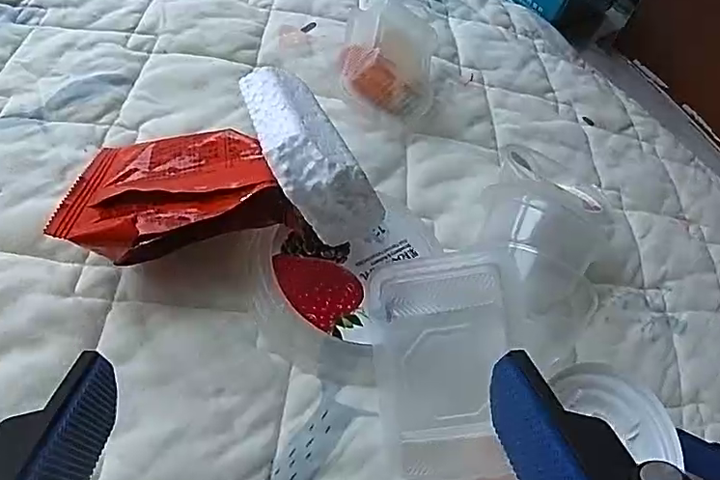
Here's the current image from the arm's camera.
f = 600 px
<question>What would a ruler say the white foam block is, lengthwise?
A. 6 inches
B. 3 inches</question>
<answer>B</answer>
